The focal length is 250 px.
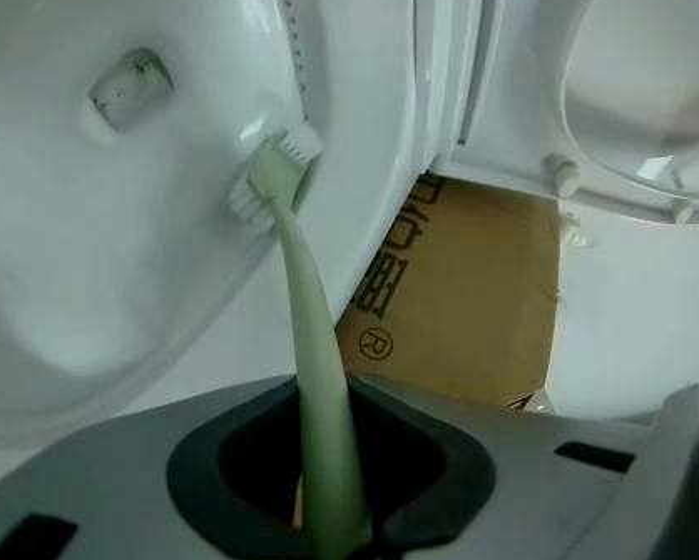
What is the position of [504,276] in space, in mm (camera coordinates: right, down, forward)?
(196, 0, 298)

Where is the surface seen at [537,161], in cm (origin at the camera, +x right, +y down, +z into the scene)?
(24.7, -14.5, 26.5)

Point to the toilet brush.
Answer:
(301, 300)

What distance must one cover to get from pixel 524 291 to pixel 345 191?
9.96 inches

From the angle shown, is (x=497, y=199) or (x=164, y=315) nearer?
(x=164, y=315)

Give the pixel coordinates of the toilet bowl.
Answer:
(24, 236)

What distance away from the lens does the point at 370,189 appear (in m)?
0.235

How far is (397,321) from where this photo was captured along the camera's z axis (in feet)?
0.914

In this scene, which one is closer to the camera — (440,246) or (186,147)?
(186,147)

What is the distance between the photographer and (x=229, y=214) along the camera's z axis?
0.815 feet

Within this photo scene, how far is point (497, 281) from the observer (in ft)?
0.968

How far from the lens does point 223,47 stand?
0.545 ft

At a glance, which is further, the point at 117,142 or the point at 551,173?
the point at 551,173

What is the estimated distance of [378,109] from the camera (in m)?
0.200

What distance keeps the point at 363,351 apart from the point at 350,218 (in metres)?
0.140

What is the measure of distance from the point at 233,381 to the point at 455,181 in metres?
0.396

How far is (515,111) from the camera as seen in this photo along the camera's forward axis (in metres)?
0.221

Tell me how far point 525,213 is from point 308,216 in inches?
12.99

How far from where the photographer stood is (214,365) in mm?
177
